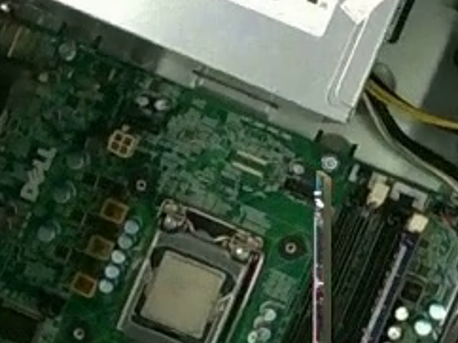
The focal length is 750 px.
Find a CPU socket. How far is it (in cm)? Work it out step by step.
Location: (199, 266)
Edges: (140, 267), (241, 306)
Size in pixels = √((241 - 140)² + (306 - 267)²) = 108 px
True size ≈ 4.9 cm
Distance = focal length × true size / size in pixels = 750 × 4.9 / 108 = 34.0 cm
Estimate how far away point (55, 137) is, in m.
0.347
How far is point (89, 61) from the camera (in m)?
0.348
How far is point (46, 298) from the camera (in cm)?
34.5
